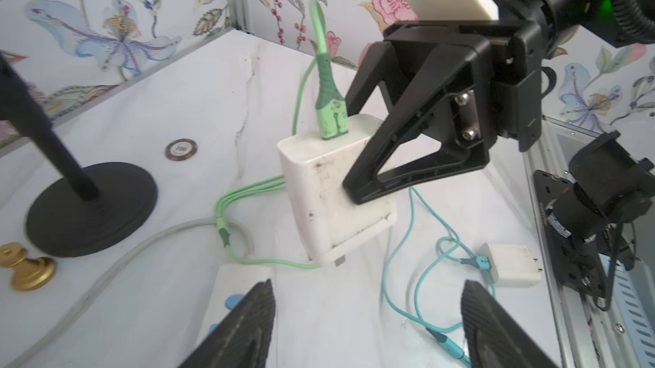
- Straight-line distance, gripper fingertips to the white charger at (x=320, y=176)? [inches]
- approx. 1.8 inches
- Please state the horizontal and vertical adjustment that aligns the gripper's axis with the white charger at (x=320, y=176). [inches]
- left by 0.8 inches and up by 1.0 inches
